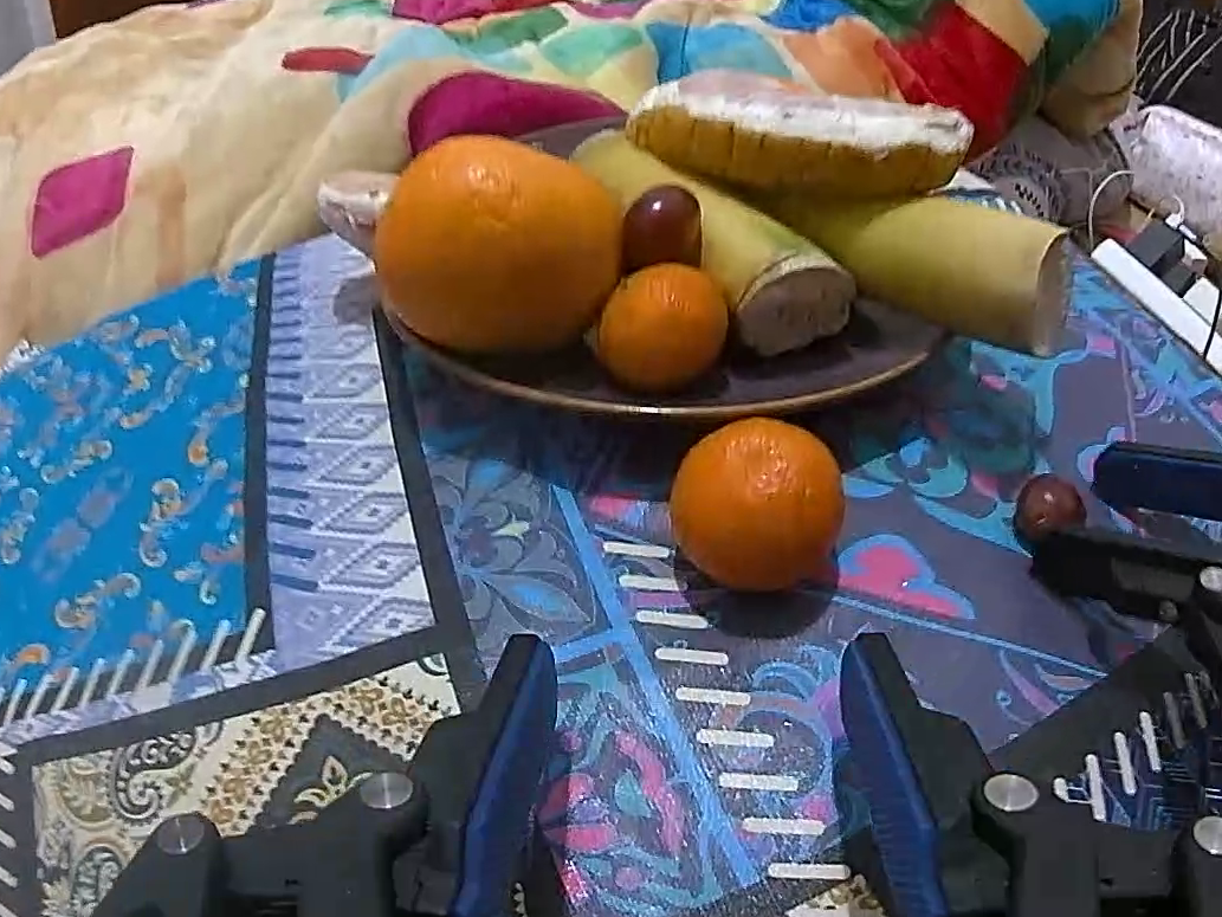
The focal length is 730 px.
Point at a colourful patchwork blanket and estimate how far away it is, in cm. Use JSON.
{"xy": [163, 146], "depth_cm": 37.0}
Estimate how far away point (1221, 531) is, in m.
0.178
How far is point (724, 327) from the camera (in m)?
0.177
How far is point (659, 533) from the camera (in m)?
0.169
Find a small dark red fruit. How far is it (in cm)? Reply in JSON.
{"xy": [663, 220], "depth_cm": 17.8}
